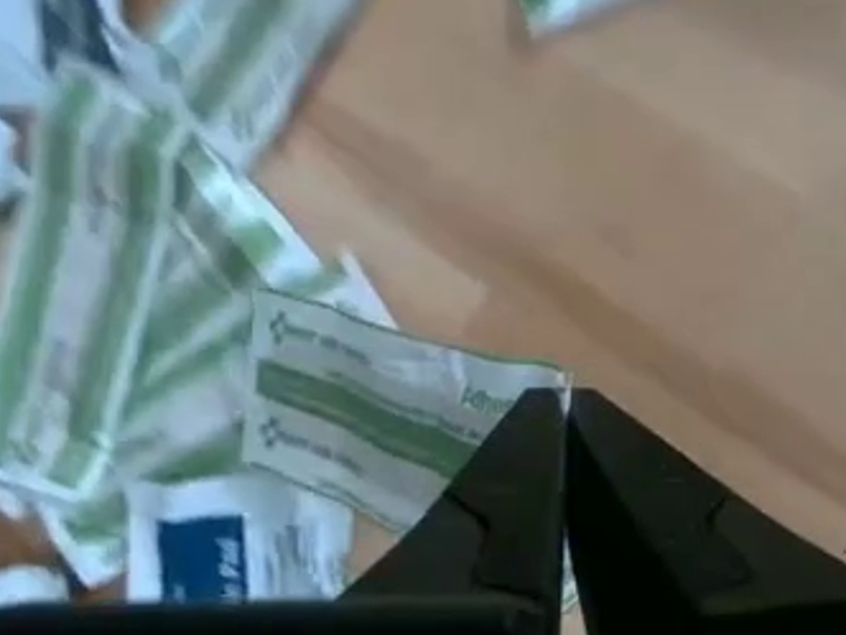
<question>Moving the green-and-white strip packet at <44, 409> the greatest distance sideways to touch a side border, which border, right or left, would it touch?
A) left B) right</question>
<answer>B) right</answer>
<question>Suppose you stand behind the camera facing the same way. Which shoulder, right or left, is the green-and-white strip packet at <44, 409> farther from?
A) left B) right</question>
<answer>B) right</answer>
